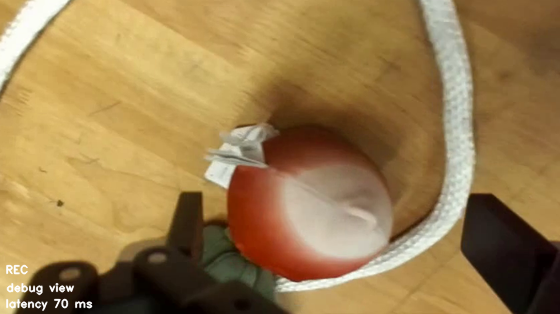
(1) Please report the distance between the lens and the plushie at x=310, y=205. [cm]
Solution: 22.3cm
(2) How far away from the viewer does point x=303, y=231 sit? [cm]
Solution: 22.6cm
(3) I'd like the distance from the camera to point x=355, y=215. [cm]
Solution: 22.6cm
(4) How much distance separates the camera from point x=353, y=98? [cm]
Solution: 25.7cm
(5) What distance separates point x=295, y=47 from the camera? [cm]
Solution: 24.7cm
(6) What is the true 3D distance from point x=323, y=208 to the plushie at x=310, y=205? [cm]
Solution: 0.6cm
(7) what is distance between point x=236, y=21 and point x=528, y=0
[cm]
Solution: 13.3cm
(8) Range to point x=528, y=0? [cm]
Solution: 22.3cm
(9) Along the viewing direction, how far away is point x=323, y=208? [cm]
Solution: 22.4cm
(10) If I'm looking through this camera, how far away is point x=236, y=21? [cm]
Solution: 24.4cm
